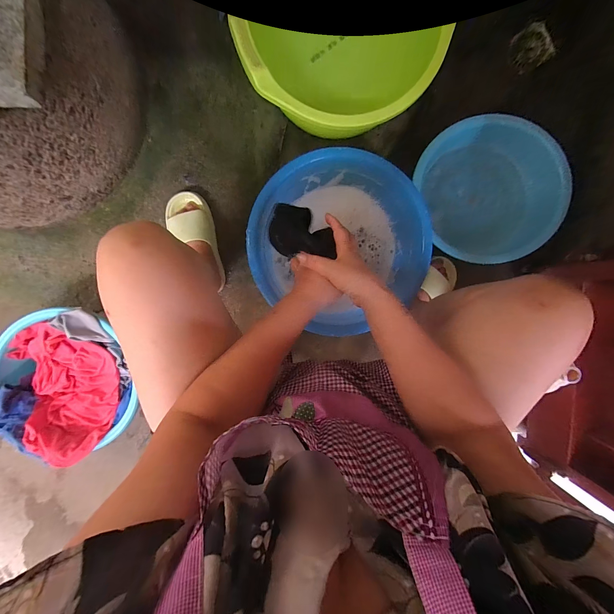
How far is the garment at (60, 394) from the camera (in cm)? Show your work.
Endpoints: (53, 323), (54, 467)
Real size: about 32.4 cm
Size in the image = sqrt((54 - 53)^2 + (467 - 323)^2) = 144 px
Focal length: about 290 px
Depth = focal length * real size / size in the image = 290 * 32.4 / 144 = 65.2 cm
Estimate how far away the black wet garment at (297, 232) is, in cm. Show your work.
Endpoints: (268, 232), (332, 232)
Real size: about 10.3 cm
Size in the image = 332 - 268 = 64 px
Depth = focal length * real size / size in the image = 290 * 10.3 / 64 = 46.7 cm
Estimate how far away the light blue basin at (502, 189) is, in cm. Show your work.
Endpoints: (412, 182), (572, 182)
Real size: about 40.0 cm
Size in the image = 572 - 412 = 160 px
Depth = focal length * real size / size in the image = 290 * 40.0 / 160 = 72.5 cm
